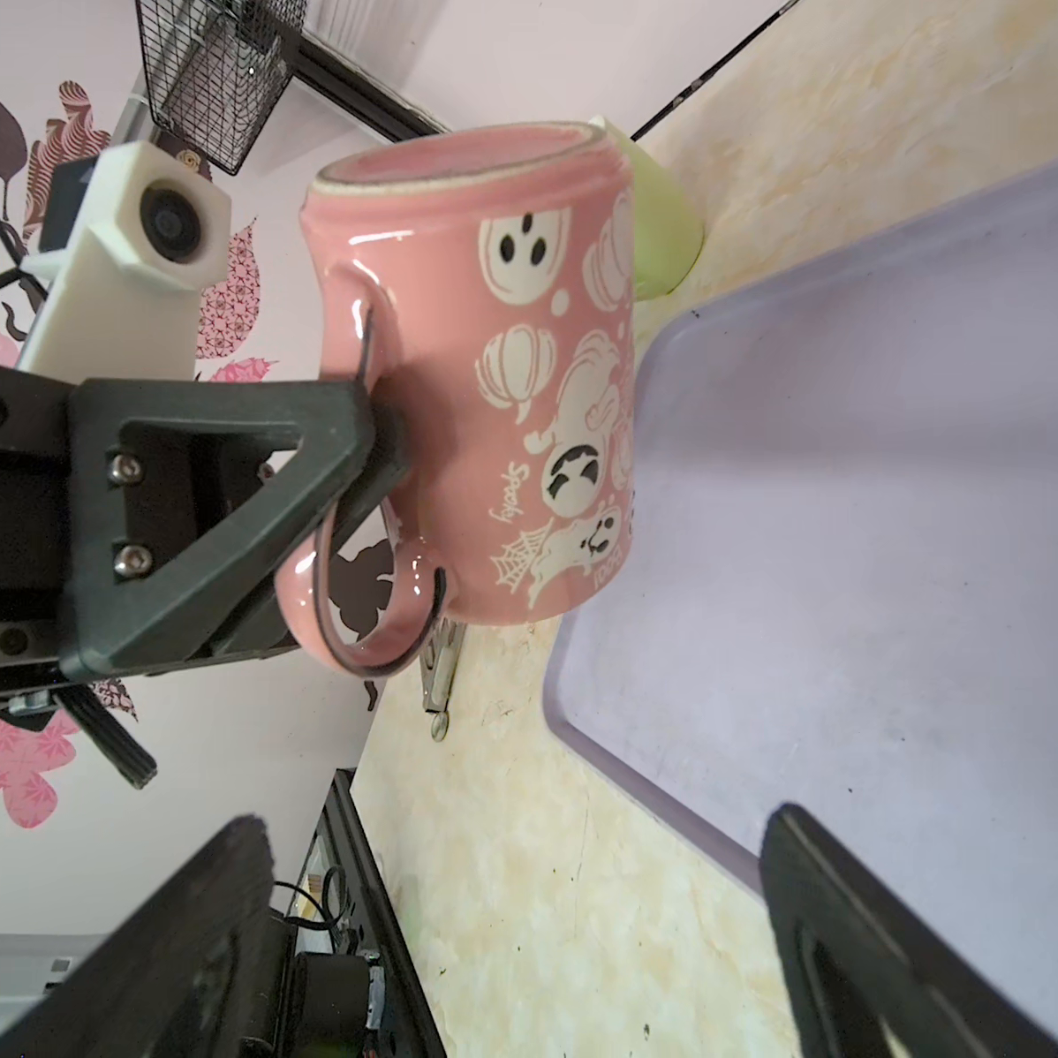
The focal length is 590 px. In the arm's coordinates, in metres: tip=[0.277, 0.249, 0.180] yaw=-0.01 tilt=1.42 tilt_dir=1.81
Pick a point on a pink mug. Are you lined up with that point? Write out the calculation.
Pink mug: at (470, 235)
Where the gripper would land if lowered vertically: (1049, 988)
Gap right in the image ≈ 0.043 m (as if seen from straight overhead; perspective puts the point's pixel left of the landing spot)
Gap up in the image ≈ 0.085 m
Image right, in the arm's axes = (cos(yaw), sin(yaw)) = (cos(-0.01), sin(-0.01)) = (1.000, -0.010)
Image up, in the arm's axes = (-sin(yaw), cos(yaw)) = (0.010, 1.000)
Move = gap right × image right + gap up × image up = 0.043 × (1.000, -0.010) + 0.085 × (0.010, 1.000) = (0.044, 0.085) m
New position = tip + move = (0.277, 0.249) + (0.044, 0.085) = (0.321, 0.334) m
Distance to move = √(0.044² + 0.085²) = 0.096 m
Lined up (within 0.02 m)? 0.096 ≥ 0.02, so no
